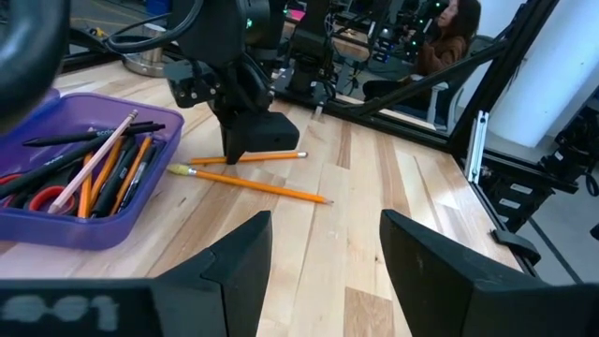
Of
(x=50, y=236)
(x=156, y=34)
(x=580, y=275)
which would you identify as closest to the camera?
(x=50, y=236)

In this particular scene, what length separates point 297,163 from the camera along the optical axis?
45.9 centimetres

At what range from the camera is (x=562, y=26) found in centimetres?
337.9

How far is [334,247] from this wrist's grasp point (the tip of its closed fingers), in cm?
23.0

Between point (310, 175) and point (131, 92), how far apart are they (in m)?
0.33

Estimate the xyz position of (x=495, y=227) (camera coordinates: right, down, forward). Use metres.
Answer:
(0.295, 0.086, 0.458)

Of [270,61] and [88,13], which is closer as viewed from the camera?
[270,61]

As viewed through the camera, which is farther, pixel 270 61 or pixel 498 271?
pixel 270 61

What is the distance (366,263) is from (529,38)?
53.3cm

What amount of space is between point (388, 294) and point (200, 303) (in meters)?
0.28

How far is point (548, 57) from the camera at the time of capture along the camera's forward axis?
3.50 metres

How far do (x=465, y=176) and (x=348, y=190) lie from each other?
0.999 feet

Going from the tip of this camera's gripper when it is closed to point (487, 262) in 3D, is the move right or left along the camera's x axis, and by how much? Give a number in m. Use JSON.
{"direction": "right", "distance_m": 0.031}

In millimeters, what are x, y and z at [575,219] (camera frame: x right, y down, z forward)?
(2546, 446, 2793)

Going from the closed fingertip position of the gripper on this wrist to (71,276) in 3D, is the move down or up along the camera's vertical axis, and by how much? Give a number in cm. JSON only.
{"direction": "down", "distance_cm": 5.9}

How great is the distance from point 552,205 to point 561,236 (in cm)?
62.0

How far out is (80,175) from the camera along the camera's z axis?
27.2cm

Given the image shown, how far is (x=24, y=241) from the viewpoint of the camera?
0.747 ft

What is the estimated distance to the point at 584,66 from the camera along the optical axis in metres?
3.39

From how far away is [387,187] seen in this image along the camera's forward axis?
473 millimetres

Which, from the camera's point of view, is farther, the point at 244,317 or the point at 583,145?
the point at 583,145

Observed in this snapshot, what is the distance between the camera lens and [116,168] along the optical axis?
0.31 m

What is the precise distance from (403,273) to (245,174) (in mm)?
327

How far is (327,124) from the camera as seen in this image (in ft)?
2.04

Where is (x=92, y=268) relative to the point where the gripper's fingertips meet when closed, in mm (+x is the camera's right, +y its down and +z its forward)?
(-173, 56, 124)

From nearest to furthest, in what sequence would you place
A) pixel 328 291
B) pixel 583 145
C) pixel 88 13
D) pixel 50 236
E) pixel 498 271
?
1. pixel 498 271
2. pixel 50 236
3. pixel 328 291
4. pixel 583 145
5. pixel 88 13

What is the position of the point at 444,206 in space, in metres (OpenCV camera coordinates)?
(0.222, 0.054, 0.471)
